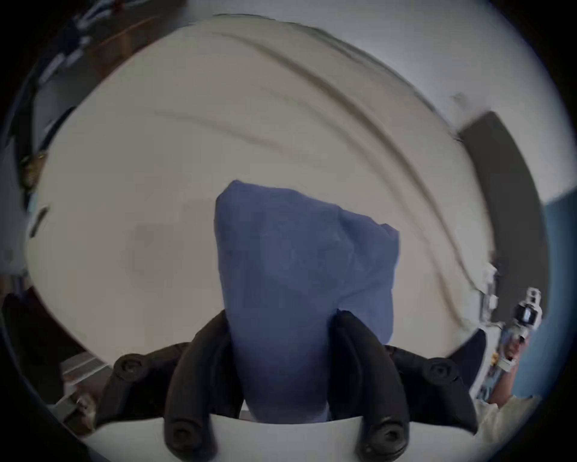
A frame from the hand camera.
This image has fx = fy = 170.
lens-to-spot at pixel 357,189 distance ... 9.6 inches
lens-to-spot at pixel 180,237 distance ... 6.6 inches
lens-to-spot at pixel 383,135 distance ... 12.2 inches
